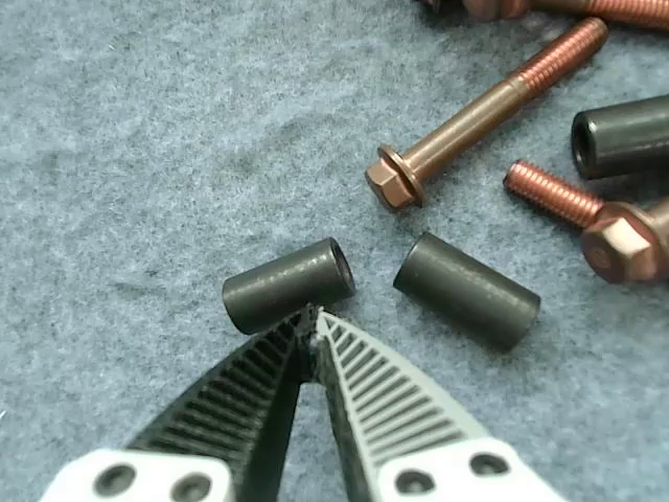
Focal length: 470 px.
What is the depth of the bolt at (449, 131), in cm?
12.9
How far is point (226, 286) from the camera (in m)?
0.136
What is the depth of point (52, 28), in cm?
17.2
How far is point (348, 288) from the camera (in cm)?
12.8
